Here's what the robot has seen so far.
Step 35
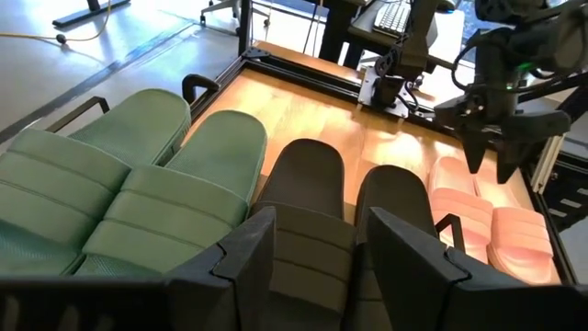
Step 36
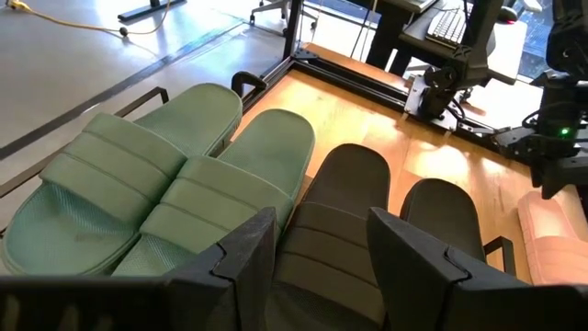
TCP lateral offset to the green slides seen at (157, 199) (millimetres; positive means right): -110
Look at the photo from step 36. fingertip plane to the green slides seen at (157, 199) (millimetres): 94
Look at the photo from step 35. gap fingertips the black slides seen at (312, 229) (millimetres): 110
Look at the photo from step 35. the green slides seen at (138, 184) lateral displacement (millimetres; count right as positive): -119
